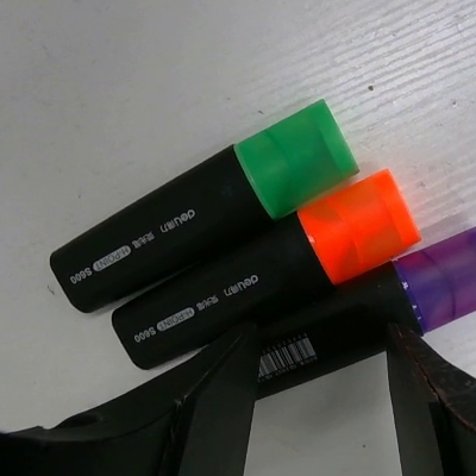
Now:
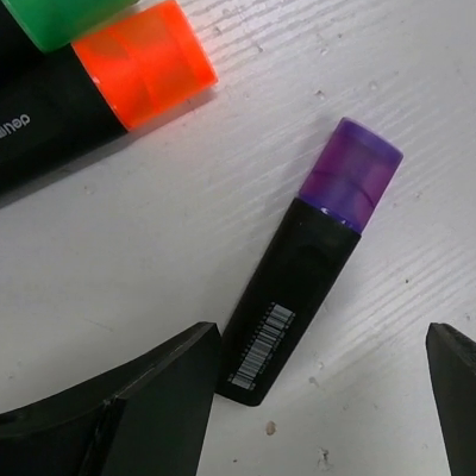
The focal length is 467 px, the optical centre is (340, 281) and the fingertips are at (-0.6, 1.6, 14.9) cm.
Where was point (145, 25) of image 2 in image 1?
[358, 193]
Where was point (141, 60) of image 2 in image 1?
[351, 221]
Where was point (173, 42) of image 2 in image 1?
[381, 204]
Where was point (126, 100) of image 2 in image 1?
[335, 256]
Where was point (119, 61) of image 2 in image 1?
[333, 223]
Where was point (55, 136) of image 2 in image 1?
[275, 290]
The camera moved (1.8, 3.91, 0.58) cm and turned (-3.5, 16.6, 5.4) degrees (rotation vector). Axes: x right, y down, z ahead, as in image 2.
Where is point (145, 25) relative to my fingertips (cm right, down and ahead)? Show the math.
In image 1: (358, 193)
Lens distortion: small
Without the rotation = (358, 193) rotated by (3.5, -16.6, -5.4) degrees = (209, 165)
Shift in y = 165 - 25 = 140 px
Pixels from centre = 165 - 281 = -116 px
Depth = (focal length · move down - pixels from centre · move ahead) / shift = (467 · 3.91 - (-116) · 0.58) / 140 = (1825.97 - (-67.28)) / 140 = 1893.25 / 140 = 13.5 cm
Right of the camera = (x - centre x) · depth / focal length = (145 - 340) · 13.5 / 467 = -5.6 cm
Down from the camera = (y - centre y) · depth / focal length = (25 - 281) · 13.5 / 467 = -7.4 cm
From the fingertips = (right, down, depth) - fingertips = (-5.6, -7.4, 13.5) - (-0.6, 1.6, 14.9) = (-5.0, -9.0, -1.4) cm
Between the fingers? no
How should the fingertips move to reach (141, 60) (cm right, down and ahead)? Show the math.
In image 1: (351, 221)
Lens distortion: small
Without the rotation = (351, 221) rotated by (3.5, -16.6, -5.4) degrees = (205, 195)
Shift in y = 195 - 60 = 135 px
Pixels from centre = 195 - 281 = -86 px
Depth = (focal length · move down - pixels from centre · move ahead) / shift = (467 · 3.91 - (-86) · 0.58) / 135 = (1825.97 - (-49.88)) / 135 = 1875.85 / 135 = 13.9 cm
Right of the camera = (x - centre x) · depth / focal length = (141 - 340) · 13.9 / 467 = -5.9 cm
Down from the camera = (y - centre y) · depth / focal length = (60 - 281) · 13.9 / 467 = -6.6 cm
From the fingertips = (right, down, depth) - fingertips = (-5.9, -6.6, 13.9) - (-0.6, 1.6, 14.9) = (-5.3, -8.2, -1.0) cm
Between the fingers? no
